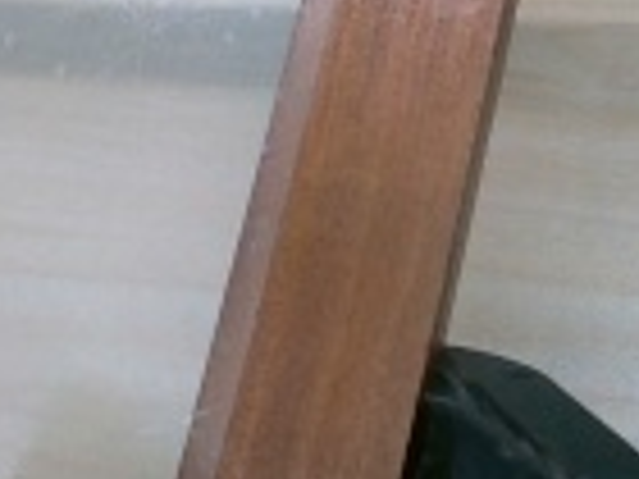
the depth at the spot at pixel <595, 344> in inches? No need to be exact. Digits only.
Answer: 6
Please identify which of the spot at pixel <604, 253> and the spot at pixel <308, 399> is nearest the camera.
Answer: spot at pixel <308, 399>
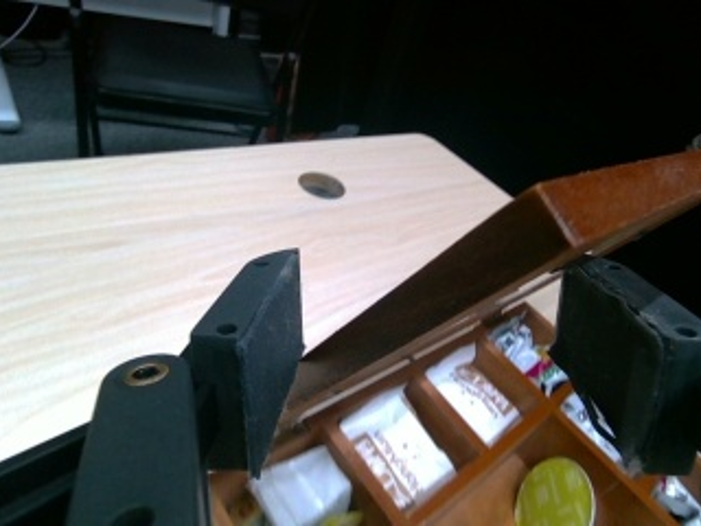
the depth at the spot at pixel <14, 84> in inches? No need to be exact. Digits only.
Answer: 61
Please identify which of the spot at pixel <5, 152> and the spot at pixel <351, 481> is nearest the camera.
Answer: spot at pixel <351, 481>
